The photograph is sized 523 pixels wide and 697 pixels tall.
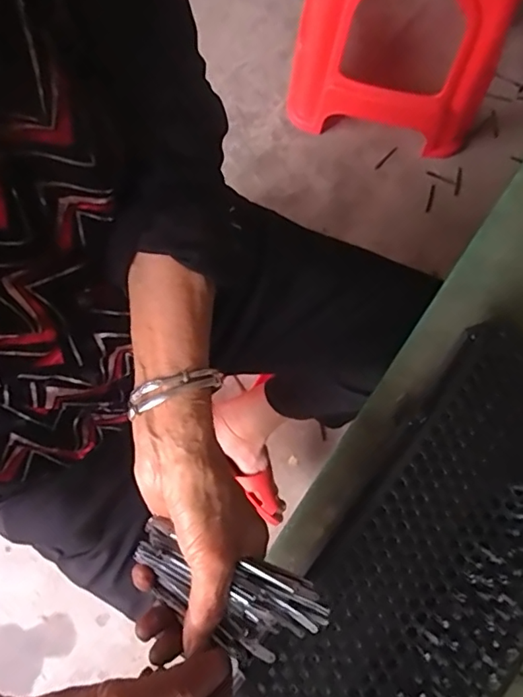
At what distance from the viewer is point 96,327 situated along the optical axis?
0.384m

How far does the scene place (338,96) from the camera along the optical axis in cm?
106.7

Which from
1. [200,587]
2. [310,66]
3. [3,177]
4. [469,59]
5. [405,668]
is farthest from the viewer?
[310,66]

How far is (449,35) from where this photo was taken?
4.158 ft

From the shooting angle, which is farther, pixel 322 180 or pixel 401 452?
pixel 322 180

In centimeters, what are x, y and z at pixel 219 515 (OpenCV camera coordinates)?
(-2.4, 9.5, 29.9)

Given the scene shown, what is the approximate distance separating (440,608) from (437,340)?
226mm

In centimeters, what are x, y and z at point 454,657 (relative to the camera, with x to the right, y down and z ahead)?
(12.7, 20.3, 34.3)

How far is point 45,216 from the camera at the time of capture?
29.3 cm

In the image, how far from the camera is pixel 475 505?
371 mm

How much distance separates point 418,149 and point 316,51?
0.313 metres

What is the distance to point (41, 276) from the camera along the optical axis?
322mm

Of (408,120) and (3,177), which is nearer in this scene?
(3,177)

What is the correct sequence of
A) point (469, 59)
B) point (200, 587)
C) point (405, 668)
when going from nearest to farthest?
point (200, 587), point (405, 668), point (469, 59)

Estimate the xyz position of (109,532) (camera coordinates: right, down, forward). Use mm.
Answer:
(-138, 167, 473)

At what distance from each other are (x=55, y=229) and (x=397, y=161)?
1.031 meters

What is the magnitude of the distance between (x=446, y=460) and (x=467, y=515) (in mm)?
40

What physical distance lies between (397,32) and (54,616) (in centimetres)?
149.0

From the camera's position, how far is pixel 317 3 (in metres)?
0.994

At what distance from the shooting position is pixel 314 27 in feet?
3.374

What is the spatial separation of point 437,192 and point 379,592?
1.011 meters

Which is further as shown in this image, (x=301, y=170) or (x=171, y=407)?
(x=301, y=170)

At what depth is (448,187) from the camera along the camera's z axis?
117.0cm
